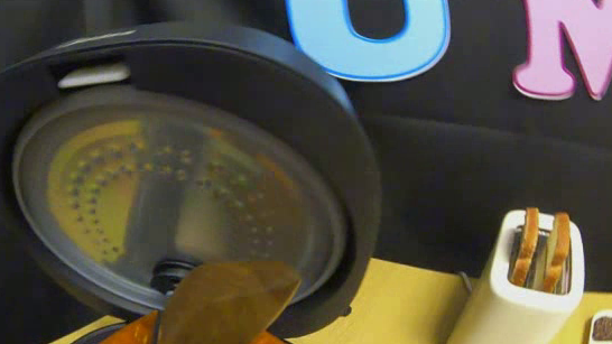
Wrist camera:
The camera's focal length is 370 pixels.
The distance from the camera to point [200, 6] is 60.5 centimetres.
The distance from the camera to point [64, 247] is 20.0 centimetres.
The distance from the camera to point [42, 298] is 86.2 centimetres.
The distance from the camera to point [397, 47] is 58.6 centimetres.
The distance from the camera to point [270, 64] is 11.1 centimetres.
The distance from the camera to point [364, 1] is 55.7 centimetres.
